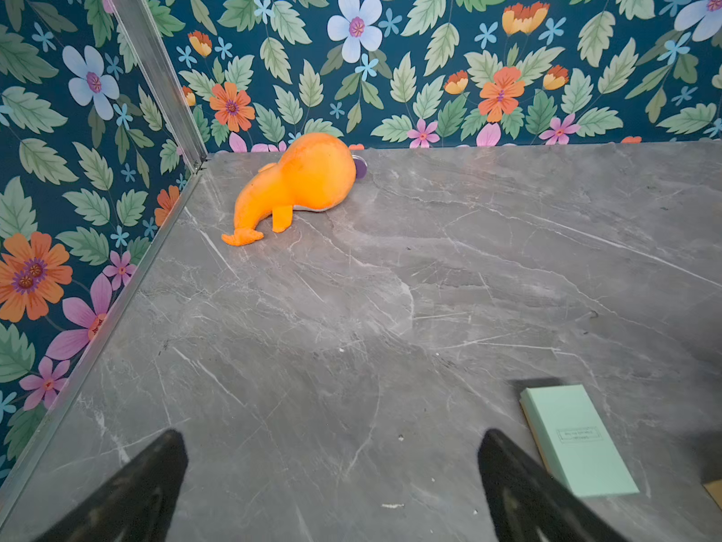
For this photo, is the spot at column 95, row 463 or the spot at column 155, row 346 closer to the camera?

The spot at column 95, row 463.

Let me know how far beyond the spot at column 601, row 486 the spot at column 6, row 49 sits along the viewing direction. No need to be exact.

Around 6 cm.

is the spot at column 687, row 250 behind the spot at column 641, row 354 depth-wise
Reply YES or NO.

YES.

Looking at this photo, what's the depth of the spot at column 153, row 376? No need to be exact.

Around 33 cm.

